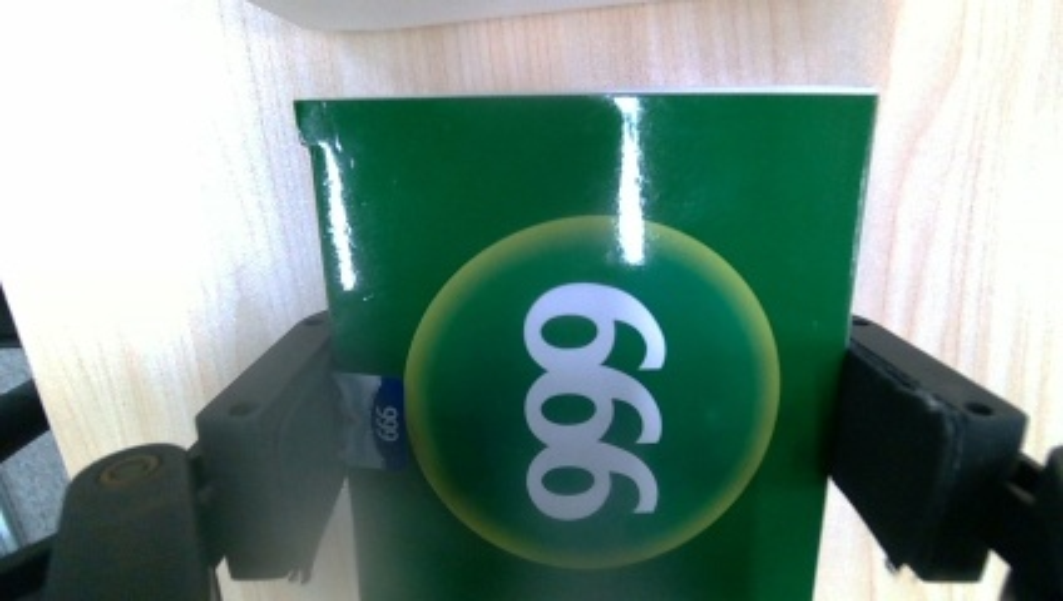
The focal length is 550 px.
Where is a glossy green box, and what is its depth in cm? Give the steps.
Location: (590, 251)
Opposite edges: (336, 348), (842, 344)
Size in pixels = √((842 - 336)² + (348 - 344)²) = 506 px
Physical size ≈ 7.2 cm
Distance = focal length · physical size / size in pixels = 550 · 7.2 / 506 = 7.8 cm
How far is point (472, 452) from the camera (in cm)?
8.0
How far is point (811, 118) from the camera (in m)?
0.07
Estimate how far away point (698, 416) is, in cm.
7.8
